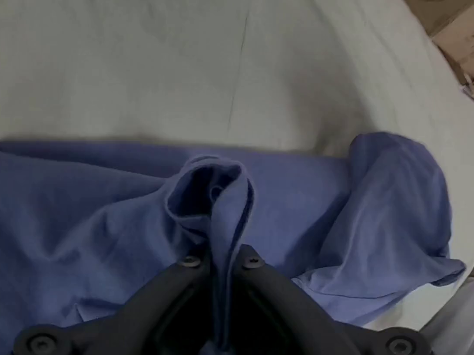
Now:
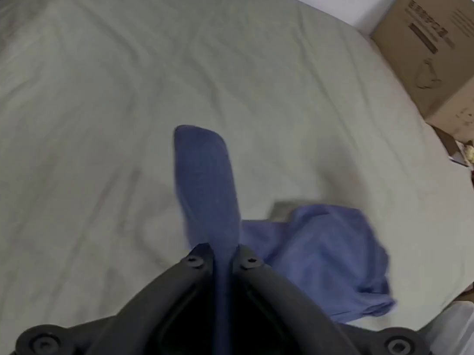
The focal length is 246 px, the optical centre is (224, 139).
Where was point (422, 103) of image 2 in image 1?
[426, 19]
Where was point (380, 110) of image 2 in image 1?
[373, 8]
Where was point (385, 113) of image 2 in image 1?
[380, 13]
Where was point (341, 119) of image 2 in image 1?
[314, 1]
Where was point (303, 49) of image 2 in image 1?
out of view
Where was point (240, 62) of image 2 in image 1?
out of view
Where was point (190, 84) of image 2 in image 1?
out of view
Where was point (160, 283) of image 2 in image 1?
on the gripper
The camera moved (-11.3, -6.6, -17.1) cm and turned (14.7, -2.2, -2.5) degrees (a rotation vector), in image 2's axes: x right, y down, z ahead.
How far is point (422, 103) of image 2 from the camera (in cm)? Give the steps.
Same point in image 1: (426, 19)
Lens distortion: too large to triangulate
Estimated depth ≈ 76.9 cm
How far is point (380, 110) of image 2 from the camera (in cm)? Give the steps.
Same point in image 1: (373, 8)
Lens distortion: too large to triangulate
Estimated depth ≈ 61.6 cm
